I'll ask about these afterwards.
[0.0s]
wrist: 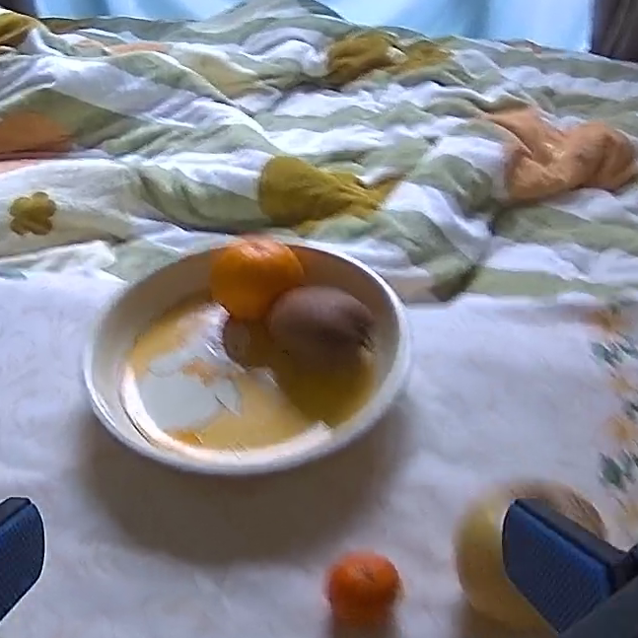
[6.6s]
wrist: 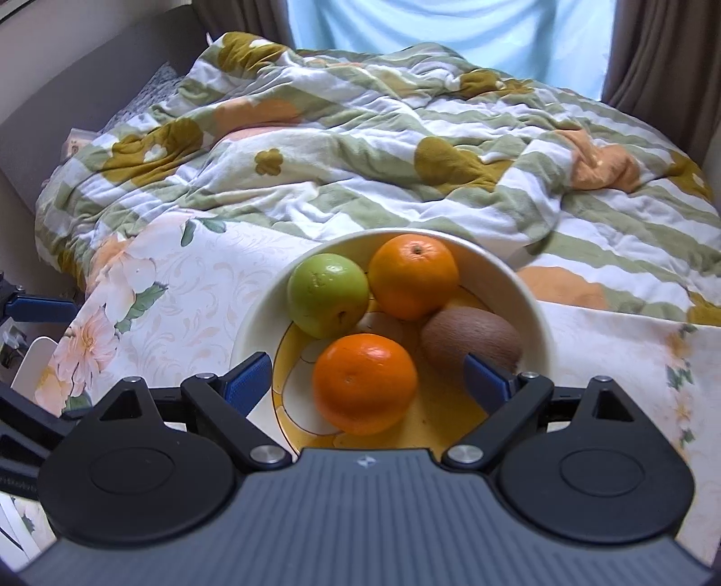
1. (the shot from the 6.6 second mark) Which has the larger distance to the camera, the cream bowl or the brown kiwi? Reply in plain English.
Comparing the cream bowl with the brown kiwi, the object at greater depth is the cream bowl.
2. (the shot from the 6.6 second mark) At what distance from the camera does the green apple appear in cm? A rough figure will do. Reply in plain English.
The z-distance from the camera to the green apple is 19 centimetres.
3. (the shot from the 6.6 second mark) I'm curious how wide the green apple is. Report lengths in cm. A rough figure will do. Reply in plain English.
The estimated width of the green apple is 5 centimetres.
